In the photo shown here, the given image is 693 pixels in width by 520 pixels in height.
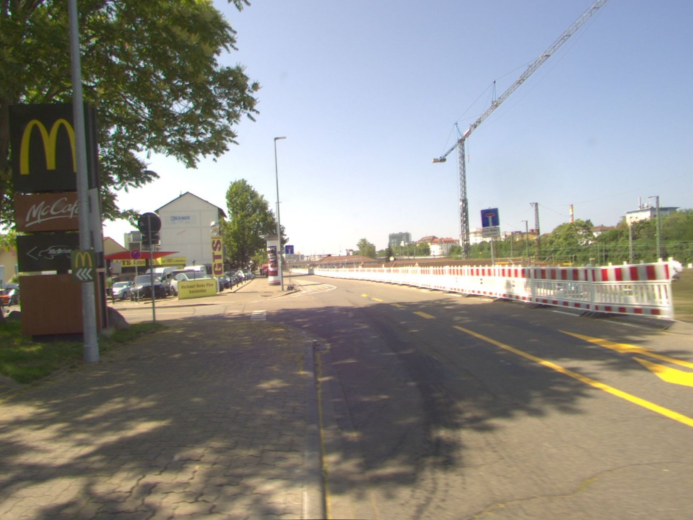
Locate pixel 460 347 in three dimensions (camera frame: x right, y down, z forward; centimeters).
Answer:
(195, 145, 742)

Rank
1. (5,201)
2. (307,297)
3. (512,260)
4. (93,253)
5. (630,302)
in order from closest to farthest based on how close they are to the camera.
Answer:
(93,253), (5,201), (630,302), (307,297), (512,260)

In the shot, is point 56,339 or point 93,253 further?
point 56,339

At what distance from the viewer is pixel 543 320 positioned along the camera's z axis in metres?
9.73

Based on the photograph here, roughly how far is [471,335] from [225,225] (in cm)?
6844

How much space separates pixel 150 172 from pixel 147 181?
364mm

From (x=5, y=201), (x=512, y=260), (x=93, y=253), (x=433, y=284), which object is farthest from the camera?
(x=512, y=260)

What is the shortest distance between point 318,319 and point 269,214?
6585 cm

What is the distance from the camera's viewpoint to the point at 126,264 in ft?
171

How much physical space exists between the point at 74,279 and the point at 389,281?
966 inches

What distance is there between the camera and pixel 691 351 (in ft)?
20.5

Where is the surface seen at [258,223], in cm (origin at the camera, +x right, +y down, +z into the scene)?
(-1539, -609, 7327)

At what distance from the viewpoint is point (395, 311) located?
13269 millimetres

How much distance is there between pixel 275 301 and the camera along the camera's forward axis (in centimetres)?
2172

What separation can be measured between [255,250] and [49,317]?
66.0 meters

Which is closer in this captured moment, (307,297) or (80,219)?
(80,219)

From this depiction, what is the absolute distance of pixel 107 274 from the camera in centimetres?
814

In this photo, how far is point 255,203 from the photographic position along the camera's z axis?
75.2m

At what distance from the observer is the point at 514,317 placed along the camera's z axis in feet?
33.8

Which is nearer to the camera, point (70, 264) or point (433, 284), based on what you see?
point (70, 264)

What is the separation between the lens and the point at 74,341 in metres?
7.82

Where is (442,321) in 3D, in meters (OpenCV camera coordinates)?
(2.28, 1.43, 10.33)

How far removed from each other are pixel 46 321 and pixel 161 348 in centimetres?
222
